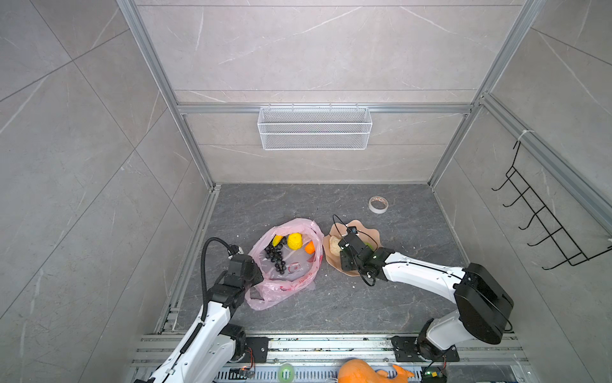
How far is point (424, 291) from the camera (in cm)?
88.1
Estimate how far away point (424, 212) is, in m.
1.12
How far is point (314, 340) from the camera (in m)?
0.78
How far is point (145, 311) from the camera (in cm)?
78.4
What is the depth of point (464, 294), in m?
0.44
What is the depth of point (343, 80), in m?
0.86
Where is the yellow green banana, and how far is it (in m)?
(277, 239), 0.905 m
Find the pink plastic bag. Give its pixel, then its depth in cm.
(302, 268), 93.0 cm
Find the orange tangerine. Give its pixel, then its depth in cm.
(309, 248), 93.8 cm
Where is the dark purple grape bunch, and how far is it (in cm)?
(274, 253), 93.7 cm
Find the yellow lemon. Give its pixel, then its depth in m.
(295, 241), 0.950 m
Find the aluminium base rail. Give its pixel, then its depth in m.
(304, 353), 0.752 m
